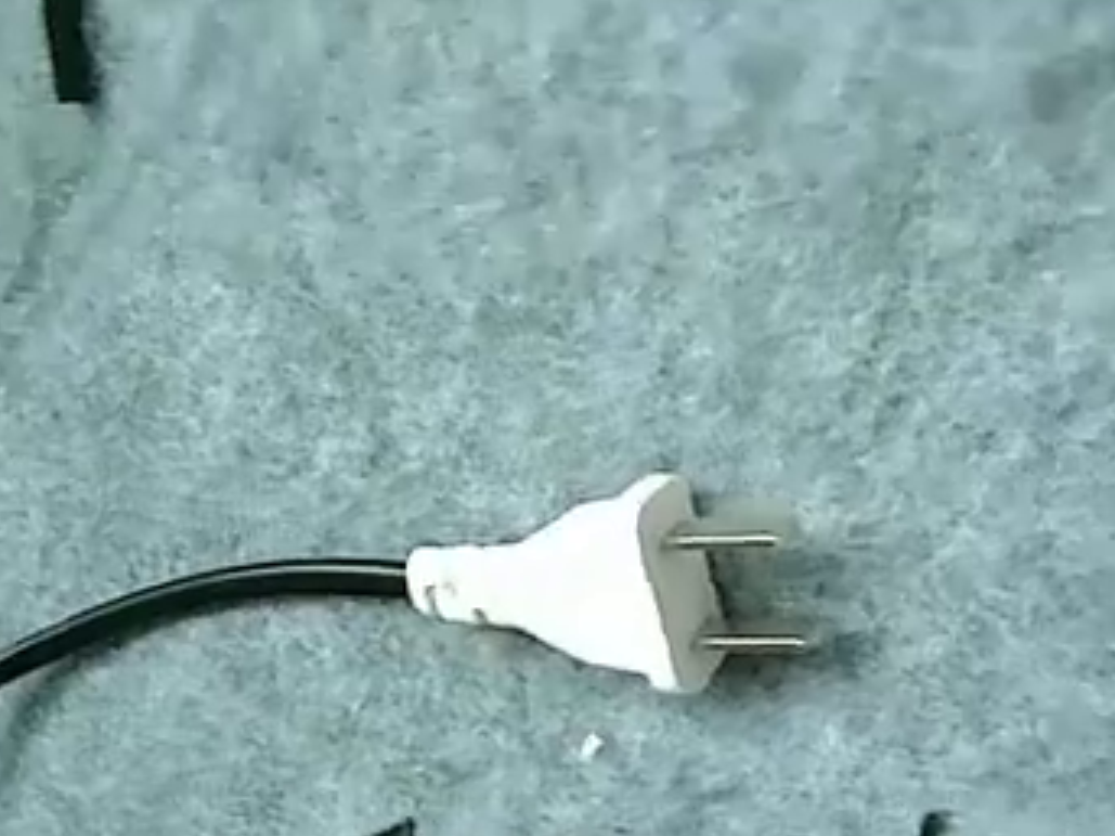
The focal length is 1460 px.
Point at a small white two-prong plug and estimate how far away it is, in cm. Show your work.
Location: (609, 583)
Edges: (579, 504), (632, 672)
Span in pixels = √((632 − 579)² + (672 − 504)²) = 176 px
True span ≈ 2.0 cm
Distance from the camera = focal length × true span / span in pixels = 1460 × 2.0 / 176 = 16.6 cm
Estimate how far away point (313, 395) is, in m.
0.19
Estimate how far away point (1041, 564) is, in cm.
15.3
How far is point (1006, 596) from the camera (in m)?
0.15
